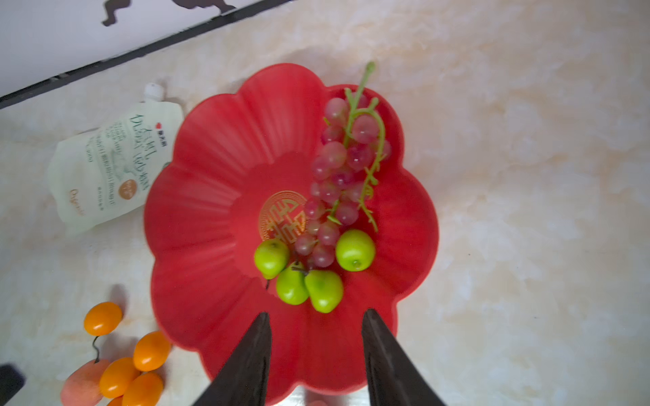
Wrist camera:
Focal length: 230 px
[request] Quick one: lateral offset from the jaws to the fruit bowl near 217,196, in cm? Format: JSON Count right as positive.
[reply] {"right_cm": -10.4}
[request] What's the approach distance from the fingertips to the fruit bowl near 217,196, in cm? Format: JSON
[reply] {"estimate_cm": 15.8}
